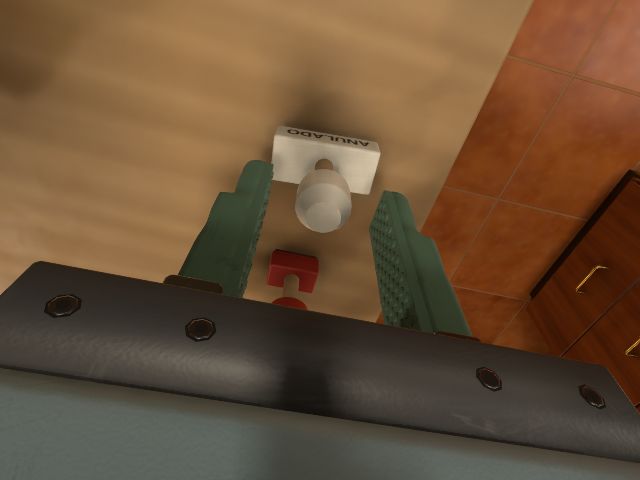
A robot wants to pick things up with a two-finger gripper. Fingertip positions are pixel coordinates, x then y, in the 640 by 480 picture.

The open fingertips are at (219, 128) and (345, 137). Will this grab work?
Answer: No

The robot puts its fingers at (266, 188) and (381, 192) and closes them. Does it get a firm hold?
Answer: Yes

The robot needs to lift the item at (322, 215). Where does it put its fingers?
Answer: [[275, 174], [372, 179]]

